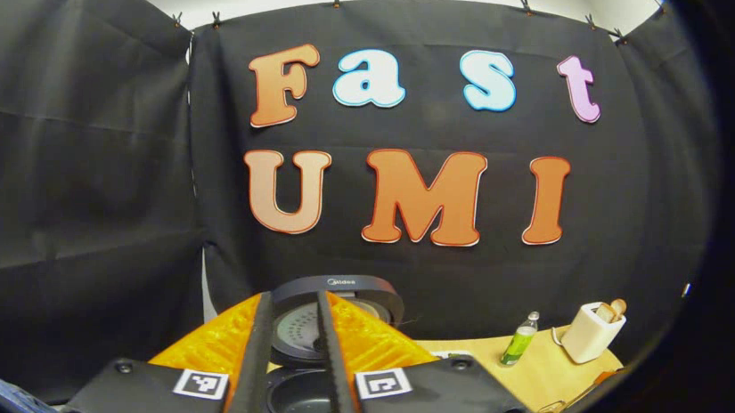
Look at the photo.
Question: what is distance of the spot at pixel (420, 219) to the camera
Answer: approximately 33.1 inches

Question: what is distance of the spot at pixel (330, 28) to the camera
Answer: approximately 32.6 inches

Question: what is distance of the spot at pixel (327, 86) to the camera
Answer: approximately 33.6 inches

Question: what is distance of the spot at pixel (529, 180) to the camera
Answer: approximately 30.4 inches

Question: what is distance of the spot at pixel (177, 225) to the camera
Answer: approximately 33.2 inches

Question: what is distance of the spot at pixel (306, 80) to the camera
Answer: approximately 33.9 inches

